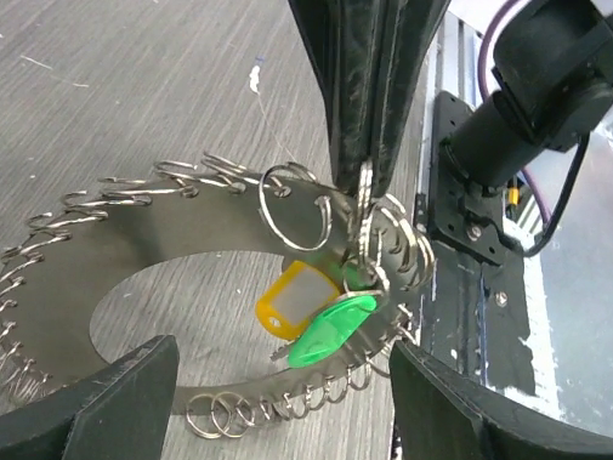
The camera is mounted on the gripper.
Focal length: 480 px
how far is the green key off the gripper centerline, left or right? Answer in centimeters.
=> My estimate is 1.4 centimeters to the right.
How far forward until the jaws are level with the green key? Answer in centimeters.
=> It's 0.7 centimeters.
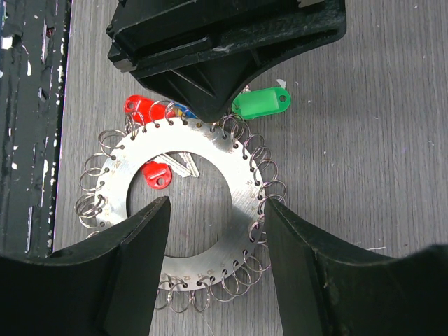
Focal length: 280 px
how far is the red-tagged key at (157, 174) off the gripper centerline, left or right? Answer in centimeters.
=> My estimate is 5.0 centimeters to the left.
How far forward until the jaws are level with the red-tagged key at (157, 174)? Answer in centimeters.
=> It's 6.2 centimeters.
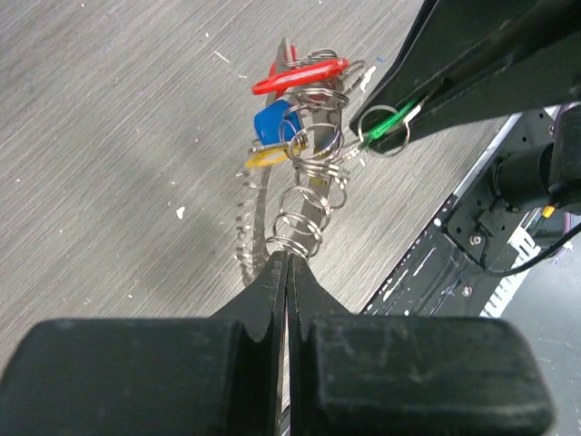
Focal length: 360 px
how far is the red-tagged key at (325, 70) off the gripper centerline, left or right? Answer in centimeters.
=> My estimate is 1.6 centimeters to the right.
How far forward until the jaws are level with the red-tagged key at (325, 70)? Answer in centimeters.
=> It's 6.0 centimeters.
